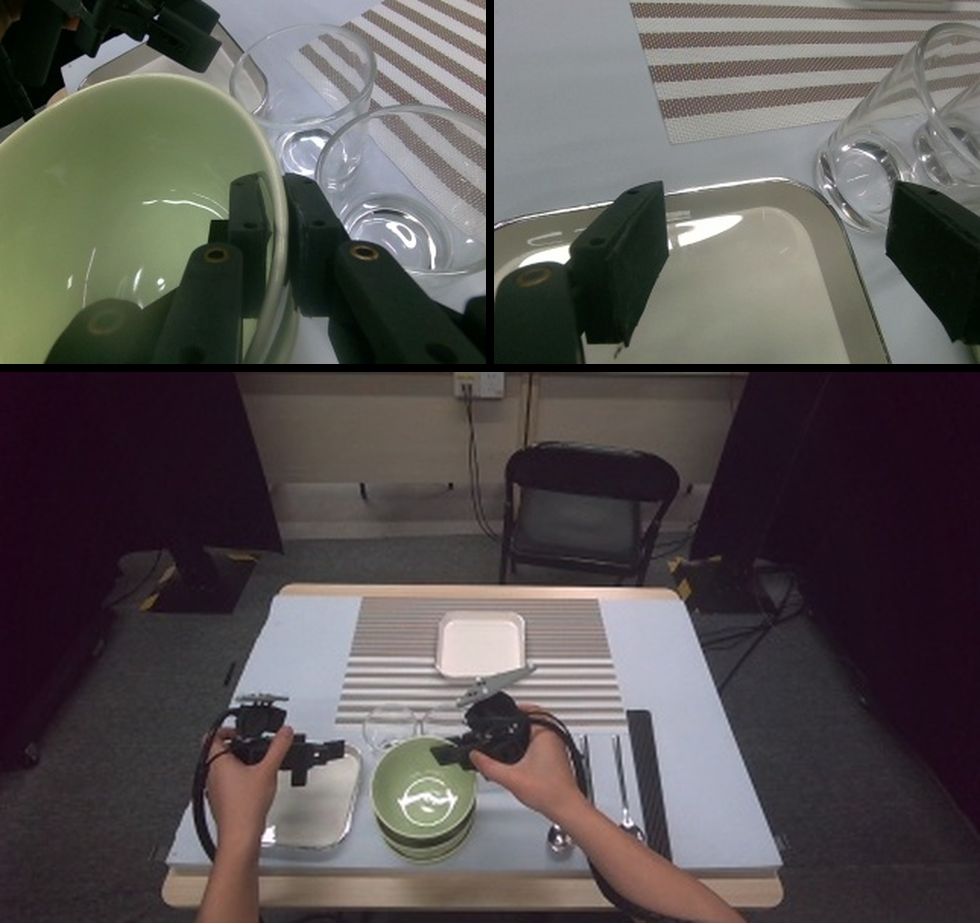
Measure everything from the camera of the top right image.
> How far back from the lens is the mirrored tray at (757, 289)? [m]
0.150
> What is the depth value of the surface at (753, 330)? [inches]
5.6
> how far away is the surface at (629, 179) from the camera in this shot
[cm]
15.5
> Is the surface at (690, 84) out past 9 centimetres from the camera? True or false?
true
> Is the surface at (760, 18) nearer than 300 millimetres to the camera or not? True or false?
true
